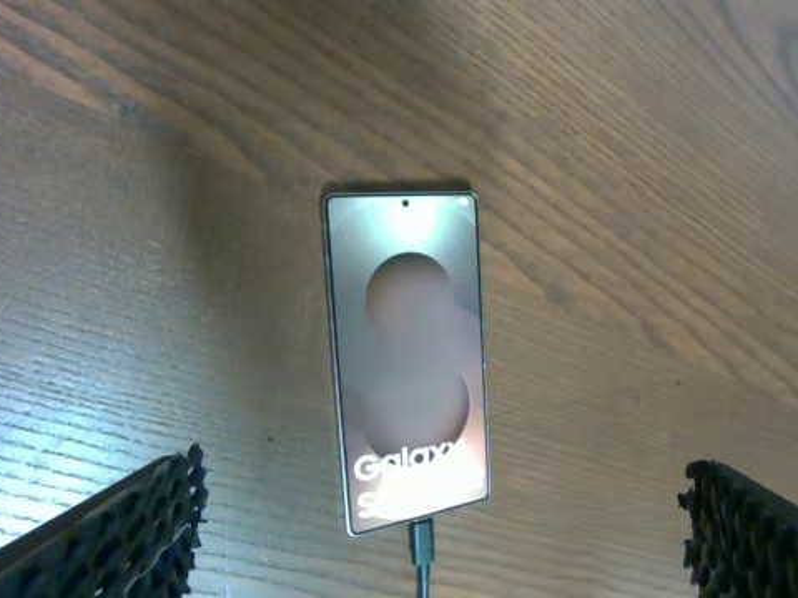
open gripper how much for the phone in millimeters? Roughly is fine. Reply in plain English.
Side to side, the width of the phone is about 77 mm.
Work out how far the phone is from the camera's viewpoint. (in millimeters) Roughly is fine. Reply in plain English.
From where the picture was taken, the phone is about 254 mm away.
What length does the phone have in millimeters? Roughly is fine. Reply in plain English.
Taking its longest dimension, the phone measures about 160 mm.
